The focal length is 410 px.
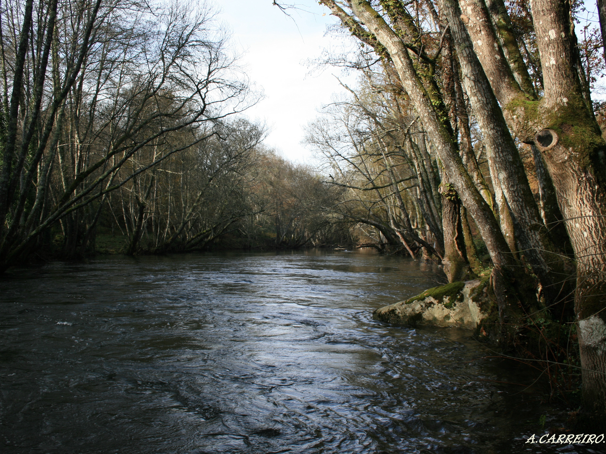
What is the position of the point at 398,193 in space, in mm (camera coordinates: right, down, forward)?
(4620, -1625, 20154)

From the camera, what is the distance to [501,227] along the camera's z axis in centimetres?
746

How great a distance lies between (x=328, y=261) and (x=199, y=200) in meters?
10.1

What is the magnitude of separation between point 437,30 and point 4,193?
12.1 metres

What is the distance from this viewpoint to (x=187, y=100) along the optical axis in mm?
14880

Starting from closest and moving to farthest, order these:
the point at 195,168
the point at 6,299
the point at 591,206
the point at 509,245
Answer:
the point at 591,206 → the point at 509,245 → the point at 6,299 → the point at 195,168

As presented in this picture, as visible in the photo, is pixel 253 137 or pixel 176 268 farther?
pixel 253 137

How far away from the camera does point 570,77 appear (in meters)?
3.48

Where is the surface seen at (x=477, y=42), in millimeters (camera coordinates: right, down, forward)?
(2012, -2127, 4805)

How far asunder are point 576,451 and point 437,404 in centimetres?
108

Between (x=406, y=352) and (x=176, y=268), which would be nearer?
(x=406, y=352)

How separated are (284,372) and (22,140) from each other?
10.6m

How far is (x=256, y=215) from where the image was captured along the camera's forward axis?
40575mm

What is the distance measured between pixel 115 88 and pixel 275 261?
39.4ft

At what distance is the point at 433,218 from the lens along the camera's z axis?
16796 mm

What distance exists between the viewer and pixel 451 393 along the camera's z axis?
4.08 meters

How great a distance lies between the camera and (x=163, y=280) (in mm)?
12424

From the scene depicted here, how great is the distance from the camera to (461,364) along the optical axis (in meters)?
4.98

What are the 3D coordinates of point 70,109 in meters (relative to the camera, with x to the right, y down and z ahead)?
(-10.89, -5.51, 19.00)

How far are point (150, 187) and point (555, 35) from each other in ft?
74.4

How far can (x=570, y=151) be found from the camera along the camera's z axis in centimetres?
328

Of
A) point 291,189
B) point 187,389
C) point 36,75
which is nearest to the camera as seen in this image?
point 187,389
